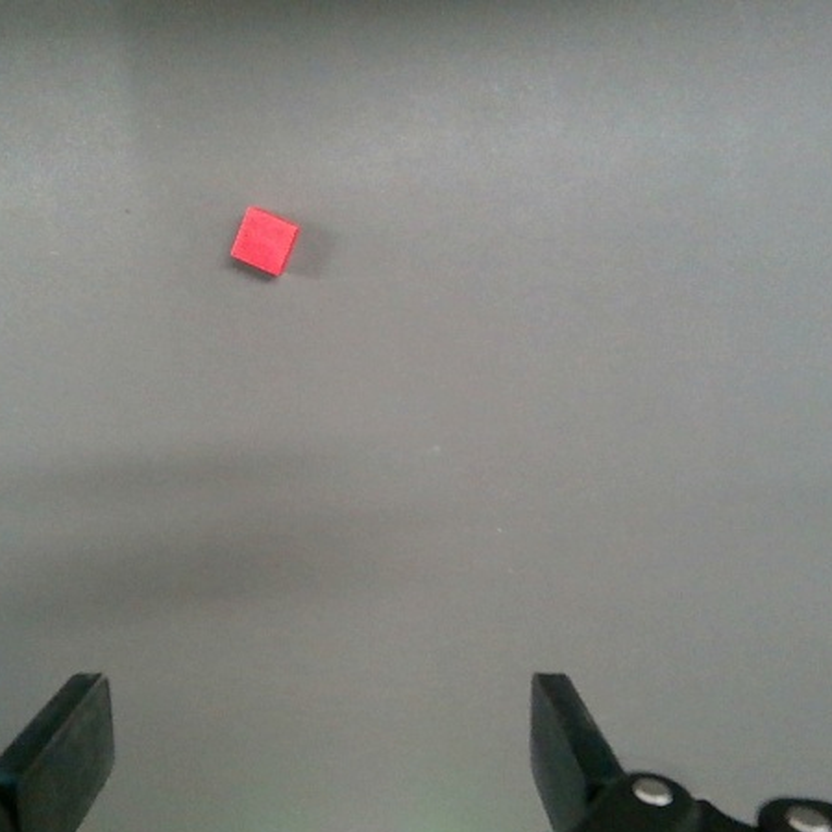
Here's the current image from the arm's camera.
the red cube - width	3.8 centimetres
